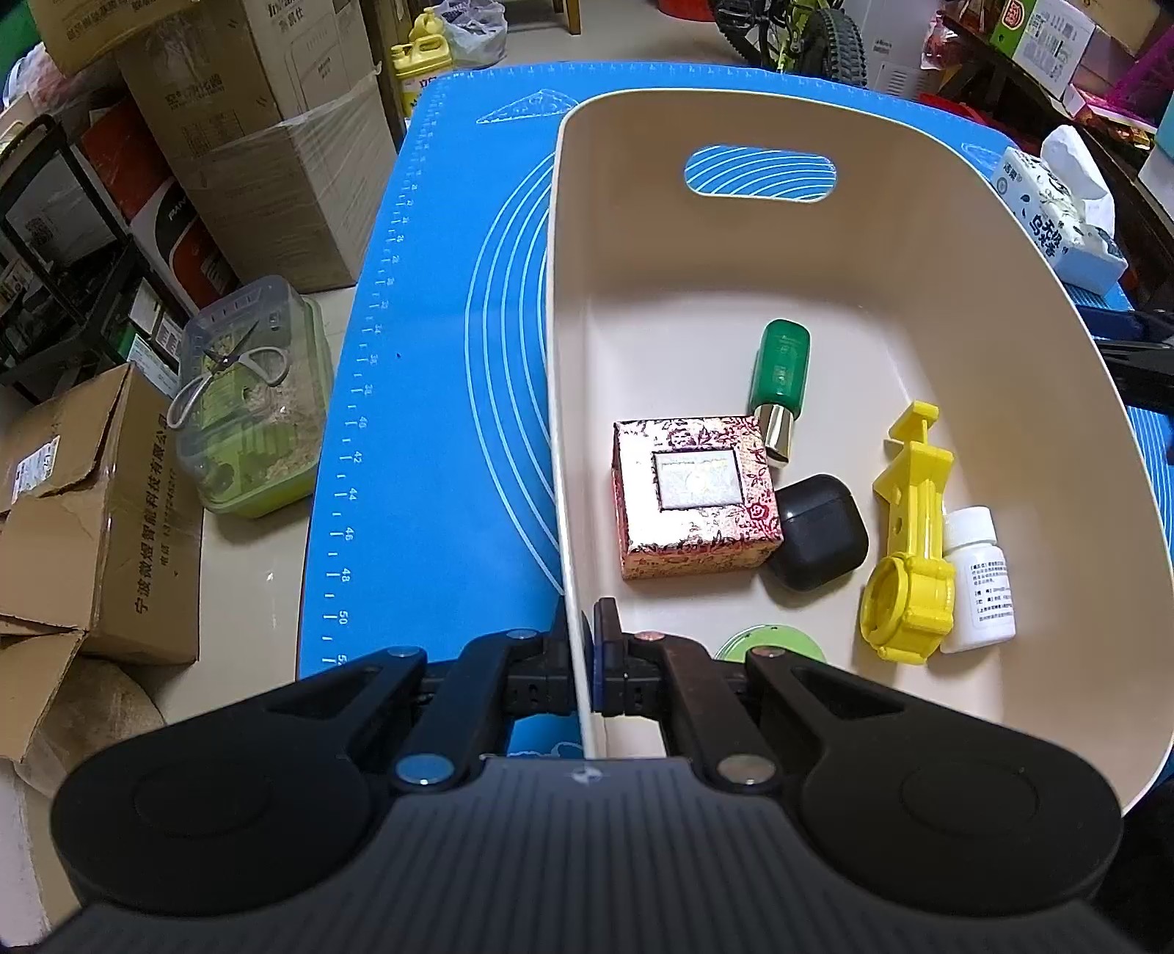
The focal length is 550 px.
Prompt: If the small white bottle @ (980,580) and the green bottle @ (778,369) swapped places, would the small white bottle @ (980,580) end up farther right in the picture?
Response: no

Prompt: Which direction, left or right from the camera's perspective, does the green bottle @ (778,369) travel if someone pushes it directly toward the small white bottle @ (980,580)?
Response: right

